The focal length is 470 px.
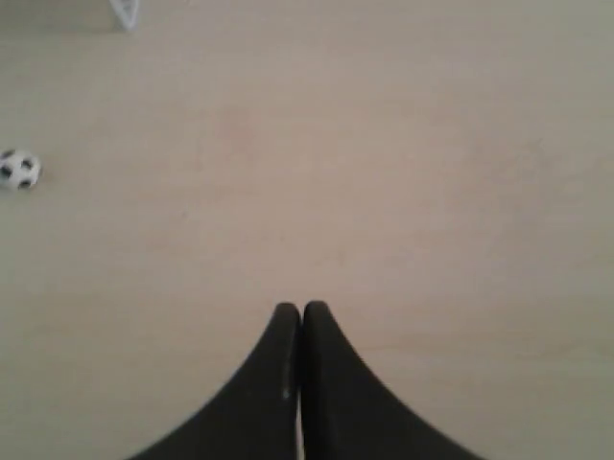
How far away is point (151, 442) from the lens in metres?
0.338

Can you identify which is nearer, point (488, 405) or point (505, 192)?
point (488, 405)

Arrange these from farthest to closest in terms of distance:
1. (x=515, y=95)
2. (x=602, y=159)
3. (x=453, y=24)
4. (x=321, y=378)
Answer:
(x=453, y=24)
(x=515, y=95)
(x=602, y=159)
(x=321, y=378)

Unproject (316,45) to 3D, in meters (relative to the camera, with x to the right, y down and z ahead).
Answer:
(0.010, -0.165, 0.473)

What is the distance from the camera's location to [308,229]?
1.284ft

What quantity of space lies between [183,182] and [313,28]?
0.682 feet

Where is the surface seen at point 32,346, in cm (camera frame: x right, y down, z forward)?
(-21.3, 10.6, 37.2)

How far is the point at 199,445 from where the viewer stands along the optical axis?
61mm

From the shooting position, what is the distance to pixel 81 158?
43.7 cm

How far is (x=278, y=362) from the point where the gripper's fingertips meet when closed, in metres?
0.034

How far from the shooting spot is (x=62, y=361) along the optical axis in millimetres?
365

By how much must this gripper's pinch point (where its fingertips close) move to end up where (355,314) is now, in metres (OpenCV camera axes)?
(0.038, 0.048, 0.240)

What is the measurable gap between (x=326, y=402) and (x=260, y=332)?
29.6 centimetres

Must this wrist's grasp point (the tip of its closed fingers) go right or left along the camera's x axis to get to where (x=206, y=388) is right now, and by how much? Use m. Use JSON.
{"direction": "left", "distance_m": 0.072}

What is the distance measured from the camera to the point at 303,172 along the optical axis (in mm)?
414

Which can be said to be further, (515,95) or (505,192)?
(515,95)

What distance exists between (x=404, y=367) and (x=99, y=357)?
9.04 inches

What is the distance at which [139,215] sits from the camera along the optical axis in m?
0.409

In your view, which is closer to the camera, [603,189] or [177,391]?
[177,391]

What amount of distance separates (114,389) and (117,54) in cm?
32.5

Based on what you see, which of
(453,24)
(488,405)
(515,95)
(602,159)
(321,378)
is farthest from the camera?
(453,24)

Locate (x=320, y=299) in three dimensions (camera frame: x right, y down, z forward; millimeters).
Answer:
(12, 69, 366)

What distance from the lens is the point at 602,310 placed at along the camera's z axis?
1.140ft

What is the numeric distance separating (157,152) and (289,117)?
125 millimetres

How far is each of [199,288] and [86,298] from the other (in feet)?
0.299

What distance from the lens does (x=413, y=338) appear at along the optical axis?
35.0 cm

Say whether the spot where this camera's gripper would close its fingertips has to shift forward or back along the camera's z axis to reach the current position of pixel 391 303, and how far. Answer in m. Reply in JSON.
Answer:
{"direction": "forward", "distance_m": 0.241}
